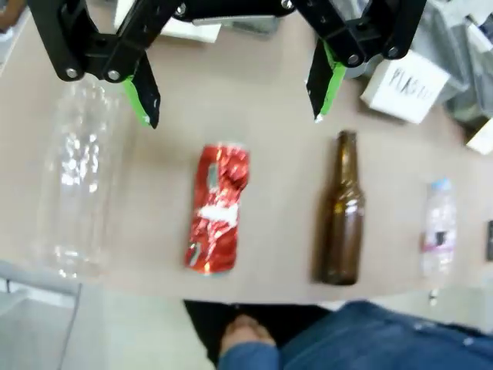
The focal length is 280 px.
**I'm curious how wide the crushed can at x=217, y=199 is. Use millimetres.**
46 millimetres

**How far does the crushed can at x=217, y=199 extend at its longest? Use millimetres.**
128 millimetres

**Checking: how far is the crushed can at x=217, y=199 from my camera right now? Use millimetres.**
276 millimetres

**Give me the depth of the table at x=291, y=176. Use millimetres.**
352 millimetres

